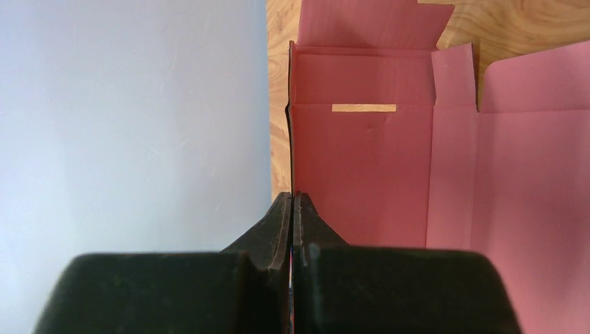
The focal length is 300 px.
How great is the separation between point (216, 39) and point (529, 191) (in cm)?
60.3

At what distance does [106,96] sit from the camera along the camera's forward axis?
571 mm

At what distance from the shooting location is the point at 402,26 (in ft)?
0.46

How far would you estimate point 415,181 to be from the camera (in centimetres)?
16.0

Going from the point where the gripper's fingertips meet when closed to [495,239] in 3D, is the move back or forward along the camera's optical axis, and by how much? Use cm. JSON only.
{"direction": "back", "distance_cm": 2.0}

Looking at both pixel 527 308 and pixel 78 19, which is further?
pixel 78 19

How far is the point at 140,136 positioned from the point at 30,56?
22.1 centimetres

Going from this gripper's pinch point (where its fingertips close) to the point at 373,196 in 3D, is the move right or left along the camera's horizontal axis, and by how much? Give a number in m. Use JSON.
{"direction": "right", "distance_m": 0.049}

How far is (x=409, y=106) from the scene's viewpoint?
0.506 ft

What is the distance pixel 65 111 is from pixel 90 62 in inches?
4.10

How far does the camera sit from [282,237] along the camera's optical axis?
8.9 centimetres

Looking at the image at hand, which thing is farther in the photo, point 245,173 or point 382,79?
point 245,173

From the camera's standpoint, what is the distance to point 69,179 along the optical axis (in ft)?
1.92

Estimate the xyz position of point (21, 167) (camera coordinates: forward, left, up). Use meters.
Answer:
(0.559, 0.512, -0.004)

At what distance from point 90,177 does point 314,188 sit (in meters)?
0.61

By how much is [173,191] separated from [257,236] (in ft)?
1.99

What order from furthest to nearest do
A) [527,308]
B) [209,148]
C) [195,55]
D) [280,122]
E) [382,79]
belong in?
[209,148]
[195,55]
[280,122]
[382,79]
[527,308]

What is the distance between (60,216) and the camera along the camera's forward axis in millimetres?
594

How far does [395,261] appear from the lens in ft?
0.11

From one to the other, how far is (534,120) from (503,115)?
0.01 meters

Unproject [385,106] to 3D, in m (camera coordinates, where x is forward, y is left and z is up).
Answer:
(0.152, -0.048, 0.030)

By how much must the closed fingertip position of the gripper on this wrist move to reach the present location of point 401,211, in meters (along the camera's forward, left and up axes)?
(0.011, -0.065, -0.007)

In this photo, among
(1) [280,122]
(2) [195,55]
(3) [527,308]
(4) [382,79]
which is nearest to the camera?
(3) [527,308]

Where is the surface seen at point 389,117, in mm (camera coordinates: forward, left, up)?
(153, -50, 24)

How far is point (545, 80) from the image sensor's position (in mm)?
108

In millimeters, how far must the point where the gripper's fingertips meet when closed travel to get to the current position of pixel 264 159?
531

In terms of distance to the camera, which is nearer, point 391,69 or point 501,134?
point 501,134
